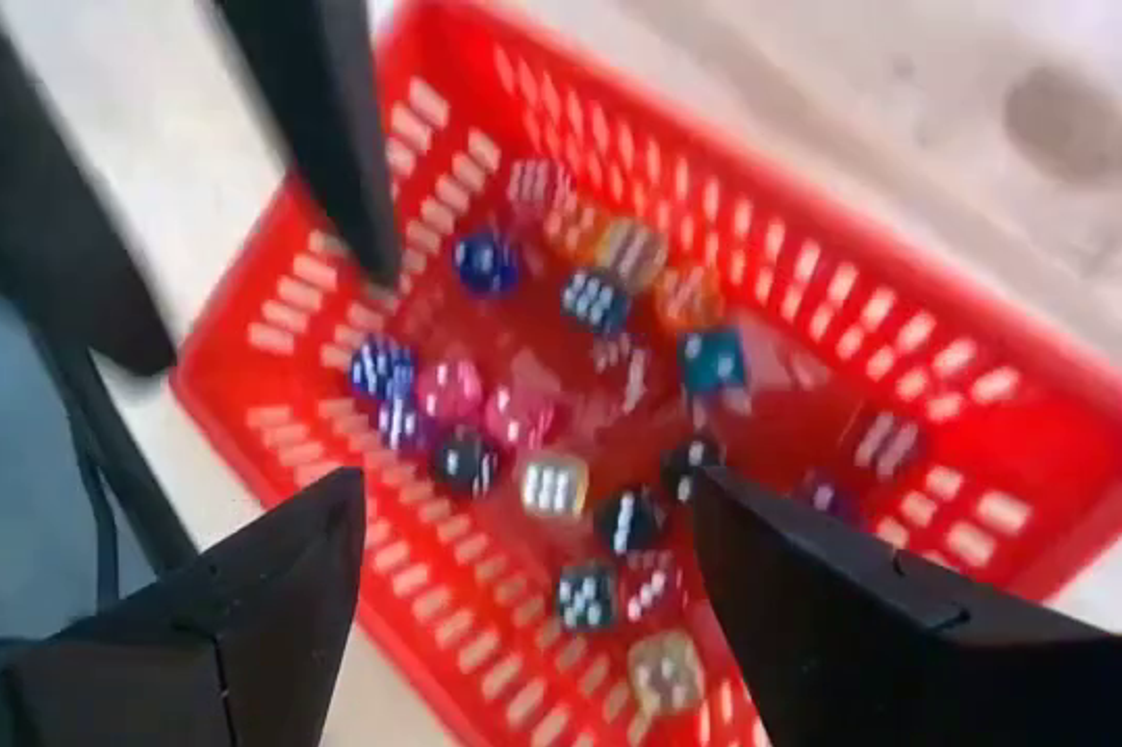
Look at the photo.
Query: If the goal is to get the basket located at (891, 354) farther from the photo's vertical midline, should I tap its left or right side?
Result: Left.
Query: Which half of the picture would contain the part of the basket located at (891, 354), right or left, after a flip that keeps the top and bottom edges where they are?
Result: Left.
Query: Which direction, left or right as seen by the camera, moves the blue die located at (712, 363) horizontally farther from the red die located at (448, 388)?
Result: Right.
